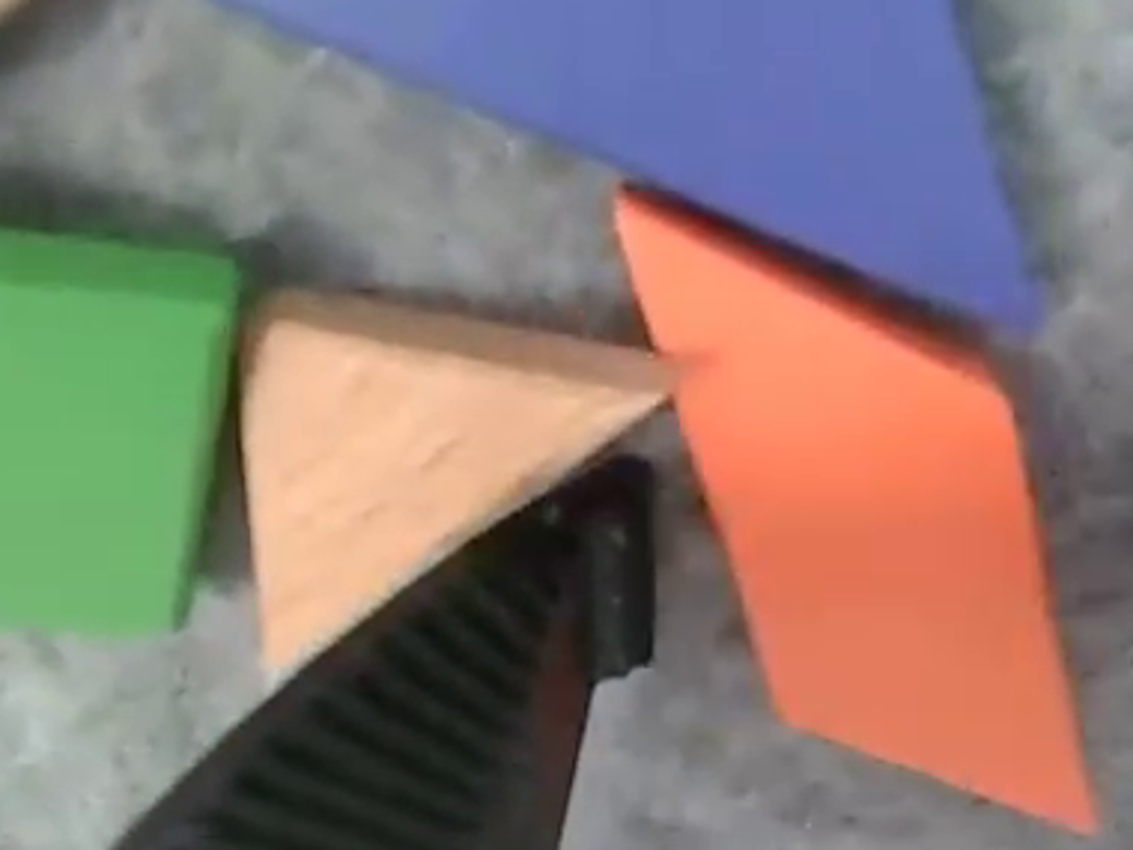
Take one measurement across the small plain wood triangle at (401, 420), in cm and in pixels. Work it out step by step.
Physical size: about 2.3 cm
Endpoints: (313, 294), (478, 531)
Size in the image = sqrt((478 - 313)^2 + (531 - 294)^2) = 289 px
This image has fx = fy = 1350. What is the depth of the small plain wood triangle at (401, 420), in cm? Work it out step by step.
Depth = focal length * physical size / size in the image = 1350 * 2.3 / 289 = 10.7 cm
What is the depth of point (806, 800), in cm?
13.5
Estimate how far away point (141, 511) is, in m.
0.105
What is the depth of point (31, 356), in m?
0.098
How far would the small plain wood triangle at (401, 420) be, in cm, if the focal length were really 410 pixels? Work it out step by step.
Depth = focal length * physical size / size in the image = 410 * 2.3 / 289 = 3.3 cm
